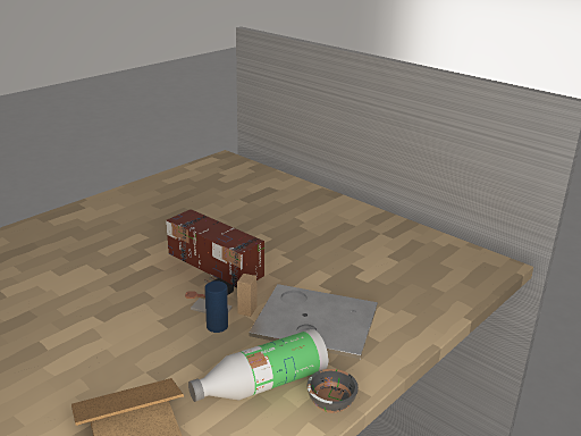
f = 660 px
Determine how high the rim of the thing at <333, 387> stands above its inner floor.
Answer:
23 mm
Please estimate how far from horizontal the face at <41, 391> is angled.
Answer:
0°
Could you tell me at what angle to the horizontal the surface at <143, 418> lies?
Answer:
0°
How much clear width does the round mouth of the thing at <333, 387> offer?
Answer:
65 mm
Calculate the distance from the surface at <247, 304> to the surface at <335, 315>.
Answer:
155 mm
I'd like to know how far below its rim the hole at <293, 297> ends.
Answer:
6 mm
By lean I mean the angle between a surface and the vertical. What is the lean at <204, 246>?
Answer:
0°
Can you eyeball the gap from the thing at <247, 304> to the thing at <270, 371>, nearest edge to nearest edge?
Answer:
134 mm
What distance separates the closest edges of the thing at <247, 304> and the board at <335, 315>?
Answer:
15 mm
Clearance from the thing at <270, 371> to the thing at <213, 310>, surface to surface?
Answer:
116 mm
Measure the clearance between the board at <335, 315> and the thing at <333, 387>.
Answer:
75 mm
